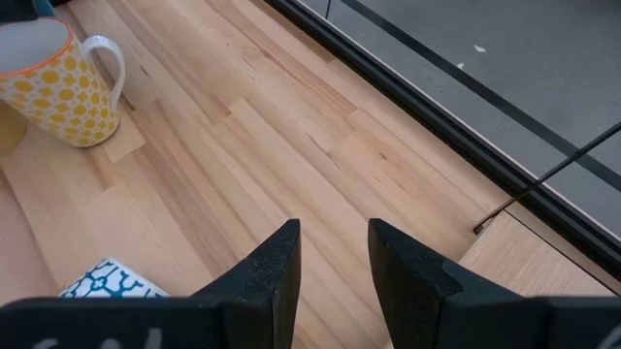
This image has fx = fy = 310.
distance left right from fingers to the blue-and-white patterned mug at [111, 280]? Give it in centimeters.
14.8 centimeters to the left.
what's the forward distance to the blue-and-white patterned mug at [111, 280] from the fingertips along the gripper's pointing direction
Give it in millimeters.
About 81 millimeters.
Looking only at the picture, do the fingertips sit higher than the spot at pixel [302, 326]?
Yes.
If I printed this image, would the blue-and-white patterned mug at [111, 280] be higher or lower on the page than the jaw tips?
Lower.
